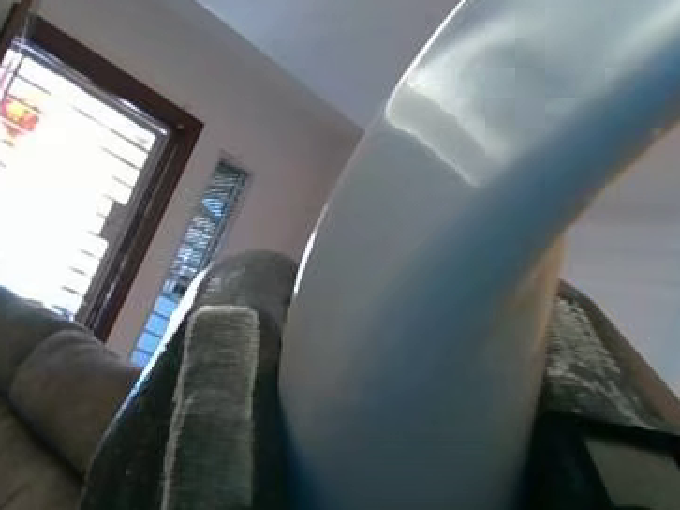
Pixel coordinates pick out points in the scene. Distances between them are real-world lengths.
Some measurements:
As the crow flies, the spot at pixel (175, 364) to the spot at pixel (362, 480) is 2 cm.
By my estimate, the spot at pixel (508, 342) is 6 cm from the camera.
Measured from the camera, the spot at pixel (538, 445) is 7 cm away.
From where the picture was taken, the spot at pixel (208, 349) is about 6 cm away.
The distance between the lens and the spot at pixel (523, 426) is 6 cm.
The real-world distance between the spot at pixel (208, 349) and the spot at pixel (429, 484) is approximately 2 cm.
